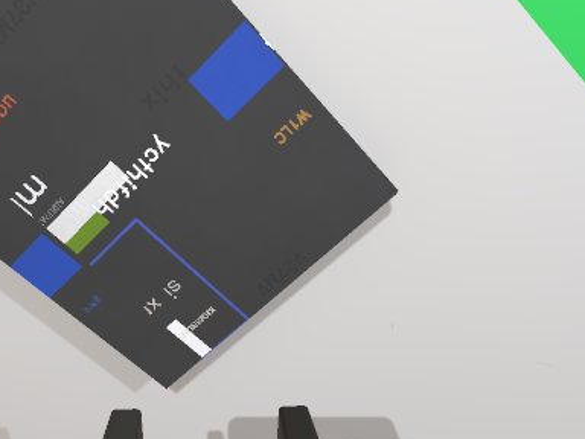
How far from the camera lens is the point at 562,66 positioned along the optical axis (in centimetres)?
20.1

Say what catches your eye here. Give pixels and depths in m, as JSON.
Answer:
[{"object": "book", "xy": [89, 133], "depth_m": 0.165}]

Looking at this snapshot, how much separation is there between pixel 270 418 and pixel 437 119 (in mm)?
153

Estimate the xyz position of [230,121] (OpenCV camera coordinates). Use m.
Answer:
(-0.022, -0.034, 0.172)

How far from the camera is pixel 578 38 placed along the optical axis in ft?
0.653

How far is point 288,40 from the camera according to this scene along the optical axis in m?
0.181

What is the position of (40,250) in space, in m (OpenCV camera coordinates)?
(-0.095, 0.012, 0.176)

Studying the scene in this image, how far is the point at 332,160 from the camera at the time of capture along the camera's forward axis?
0.603 ft

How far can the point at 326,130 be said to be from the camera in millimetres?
179

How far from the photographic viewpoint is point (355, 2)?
18.0 centimetres

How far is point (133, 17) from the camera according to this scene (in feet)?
0.511

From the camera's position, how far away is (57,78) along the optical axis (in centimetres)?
15.7
